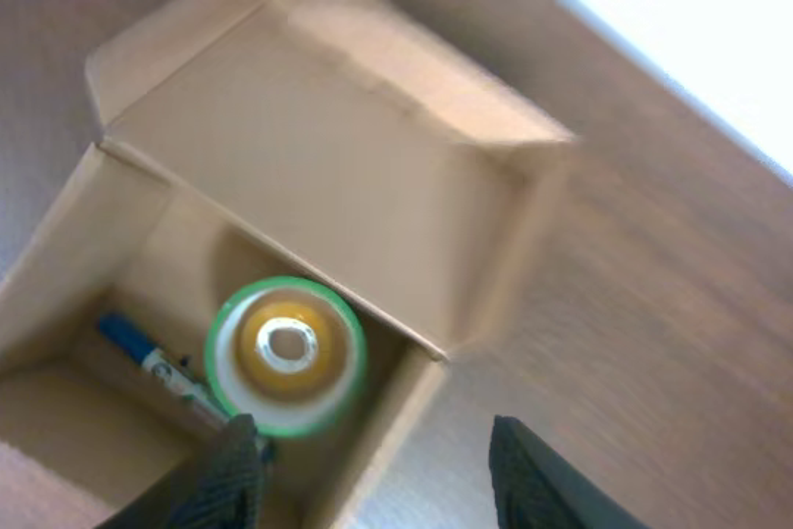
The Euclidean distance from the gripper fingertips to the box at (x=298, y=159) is 19.1 cm.
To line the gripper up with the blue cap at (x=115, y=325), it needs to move 17.0 cm left.
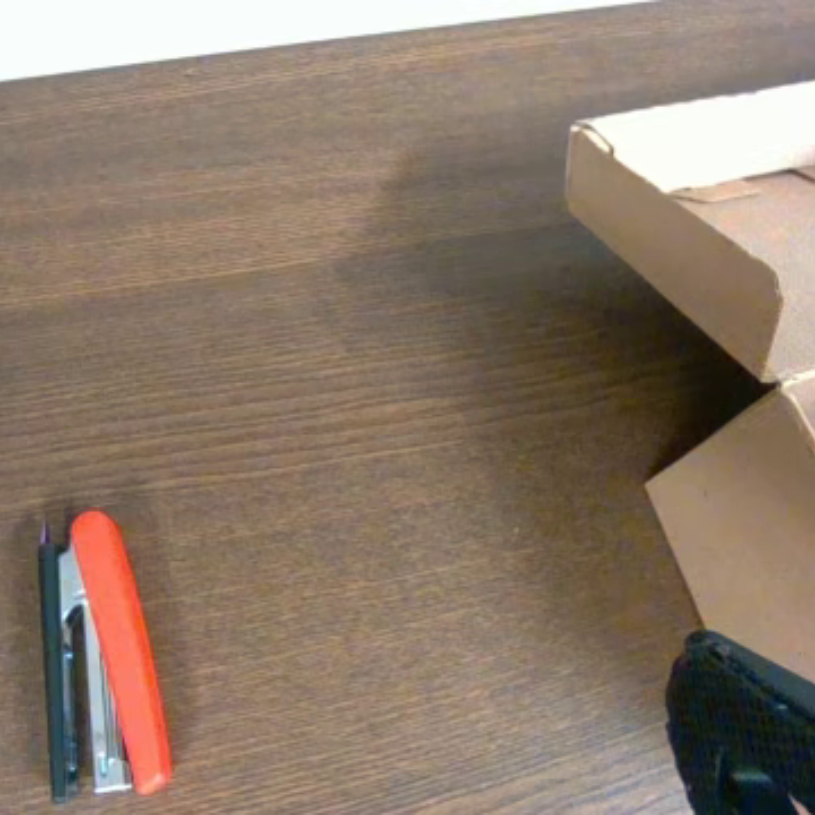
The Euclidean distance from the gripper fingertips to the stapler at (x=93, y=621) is 20.4 cm.
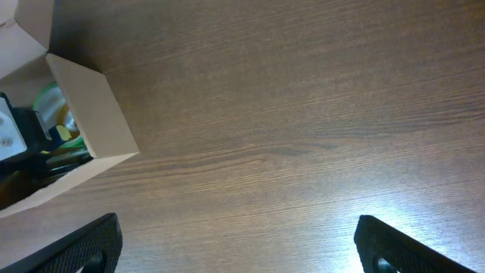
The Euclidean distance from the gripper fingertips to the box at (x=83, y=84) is 32.2 cm.
